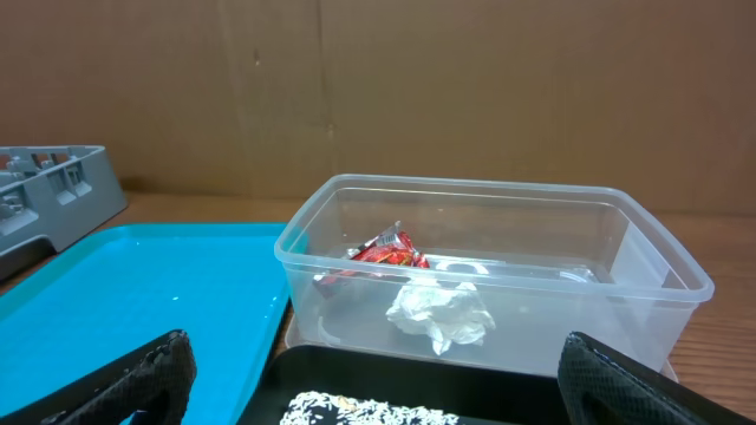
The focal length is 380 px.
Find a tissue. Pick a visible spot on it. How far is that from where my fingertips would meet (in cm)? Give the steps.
Where the fingertips would meet: pixel (373, 351), depth ~ 9.5 cm
Tissue: pixel (437, 312), depth ~ 29.6 cm
Ahead = object depth - fingertip depth = 29.6 - 9.5 = 20.1 cm
Right of the fingertips ~ 4.9 cm
Down from the fingertips ~ 4.3 cm
Distance = sqrt(ahead**2 + right**2 + down**2) = sqrt(20.1**2 + 4.9**2 + 4.3**2) = 21.1 cm
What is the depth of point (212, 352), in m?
0.337
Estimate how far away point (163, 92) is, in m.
0.612
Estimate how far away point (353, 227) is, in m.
0.464
